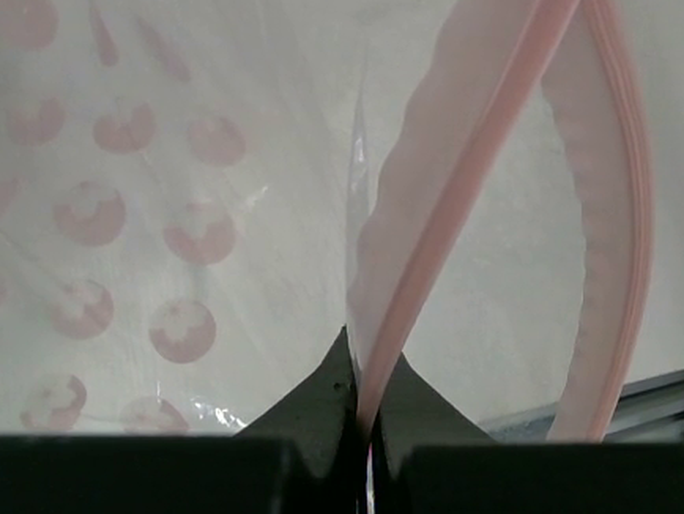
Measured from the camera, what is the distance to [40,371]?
0.29 meters

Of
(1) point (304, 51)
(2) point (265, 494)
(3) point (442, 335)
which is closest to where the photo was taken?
(2) point (265, 494)

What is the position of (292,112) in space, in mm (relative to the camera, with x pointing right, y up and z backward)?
(-25, 73, -308)

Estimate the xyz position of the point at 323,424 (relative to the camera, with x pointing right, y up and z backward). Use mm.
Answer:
(-3, -23, -84)

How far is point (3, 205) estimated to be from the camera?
267mm

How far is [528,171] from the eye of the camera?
1.247 ft

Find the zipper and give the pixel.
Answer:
(435, 189)

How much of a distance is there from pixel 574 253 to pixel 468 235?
91 millimetres

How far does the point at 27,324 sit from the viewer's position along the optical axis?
0.29 metres

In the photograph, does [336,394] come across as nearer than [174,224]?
Yes

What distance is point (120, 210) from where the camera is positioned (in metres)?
0.29

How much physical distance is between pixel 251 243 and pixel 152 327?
0.06 metres

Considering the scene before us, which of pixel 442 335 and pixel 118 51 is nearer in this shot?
pixel 118 51

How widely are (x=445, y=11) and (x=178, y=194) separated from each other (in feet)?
0.57

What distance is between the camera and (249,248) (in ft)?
1.05

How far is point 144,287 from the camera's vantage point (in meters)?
0.30

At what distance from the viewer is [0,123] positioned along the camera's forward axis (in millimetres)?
259

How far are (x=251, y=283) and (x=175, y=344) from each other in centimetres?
4.9
